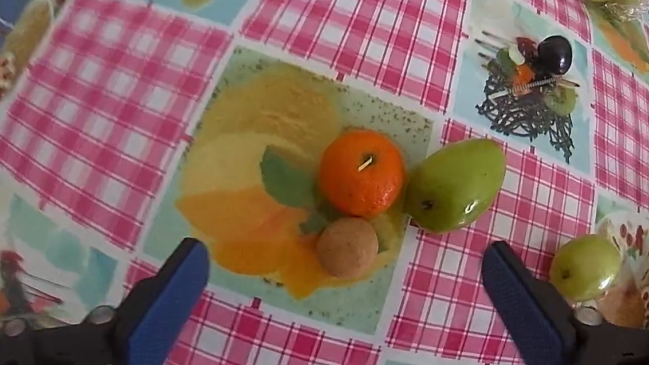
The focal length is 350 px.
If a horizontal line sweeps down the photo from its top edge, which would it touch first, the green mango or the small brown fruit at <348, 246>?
the green mango
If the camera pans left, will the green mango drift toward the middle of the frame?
no
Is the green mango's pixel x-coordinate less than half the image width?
no
